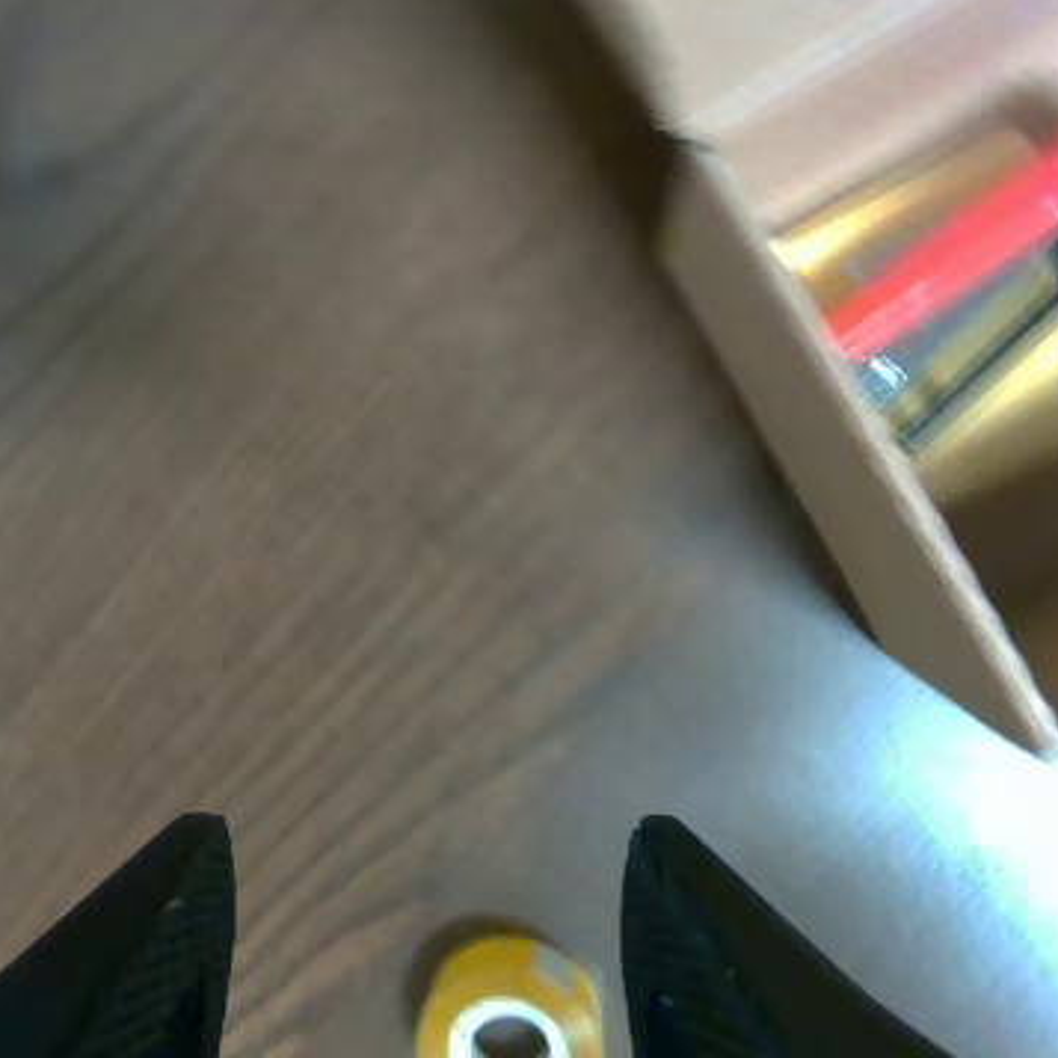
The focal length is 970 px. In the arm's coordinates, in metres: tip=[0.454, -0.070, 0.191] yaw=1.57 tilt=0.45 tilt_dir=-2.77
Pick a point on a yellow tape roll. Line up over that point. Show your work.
Yellow tape roll: pixel (508, 982)
Going straight down, the gripper lands at: (529, 610)
Gap right in the picture ≈ -0.004 m
Gap up in the picture ≈ -0.108 m
Picture right, in the arm's axes = (cos(yaw), sin(yaw)) = (cos(1.57), sin(1.57)) = (0.001, 1.000)
Picture up, in the arm's axes = (-sin(yaw), cos(yaw)) = (-1.000, 0.001)
Move = gap right * picture right + gap up * picture up = -0.004 * (0.001, 1.000) + (-0.108) * (-1.000, 0.001) = (0.108, -0.004) m
Goal = tip + move = (0.454, -0.070) + (0.108, -0.004) = (0.562, -0.074) m
Length of the move = sqrt(0.108^2 + (-0.004)^2) = 0.108 m
Lined up before the move (within 0.02 m)? 0.108 >= 0.02, so no
